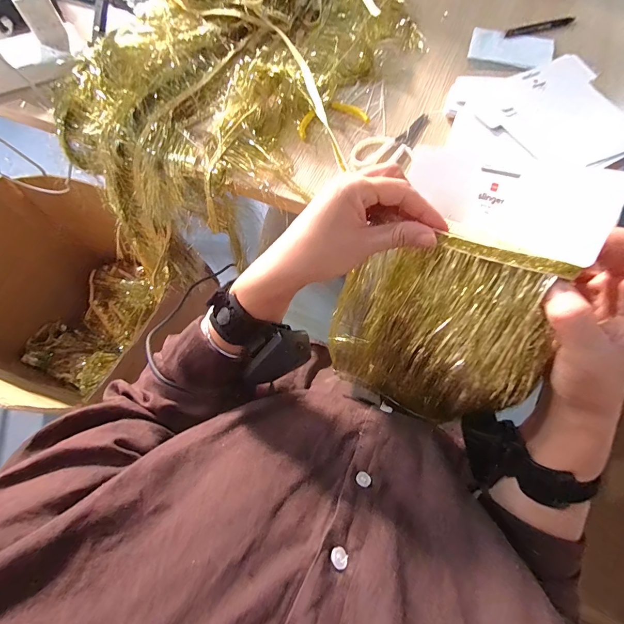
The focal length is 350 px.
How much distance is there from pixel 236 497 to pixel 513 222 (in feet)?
0.902

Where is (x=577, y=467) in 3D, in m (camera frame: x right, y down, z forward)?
(0.199, 0.117, 0.266)

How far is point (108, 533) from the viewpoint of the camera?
0.668ft

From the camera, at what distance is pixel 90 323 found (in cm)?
106.6

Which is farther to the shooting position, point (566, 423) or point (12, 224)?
point (12, 224)

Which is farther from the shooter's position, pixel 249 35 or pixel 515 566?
pixel 249 35

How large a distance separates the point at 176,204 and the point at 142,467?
16.81 inches

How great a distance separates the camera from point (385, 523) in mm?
254

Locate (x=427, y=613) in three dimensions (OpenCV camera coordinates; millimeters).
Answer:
(70, 182, 214)

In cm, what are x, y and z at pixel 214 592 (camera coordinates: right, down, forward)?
(-5.4, 15.5, 19.6)

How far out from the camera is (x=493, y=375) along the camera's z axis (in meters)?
0.262

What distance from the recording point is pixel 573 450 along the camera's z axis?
263 millimetres

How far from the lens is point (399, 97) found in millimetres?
543

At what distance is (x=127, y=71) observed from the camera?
497 millimetres

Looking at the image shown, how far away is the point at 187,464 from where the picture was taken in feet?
0.834

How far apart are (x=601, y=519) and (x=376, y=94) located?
0.886 meters

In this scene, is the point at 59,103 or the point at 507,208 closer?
the point at 507,208

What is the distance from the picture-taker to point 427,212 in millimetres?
274

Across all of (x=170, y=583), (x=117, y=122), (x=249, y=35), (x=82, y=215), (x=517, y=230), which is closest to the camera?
(x=170, y=583)

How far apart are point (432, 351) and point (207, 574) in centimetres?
21.6

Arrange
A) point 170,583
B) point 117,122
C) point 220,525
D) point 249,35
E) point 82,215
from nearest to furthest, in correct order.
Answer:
point 170,583
point 220,525
point 117,122
point 249,35
point 82,215

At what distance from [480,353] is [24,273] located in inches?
46.04

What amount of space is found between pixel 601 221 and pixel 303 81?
43.4cm
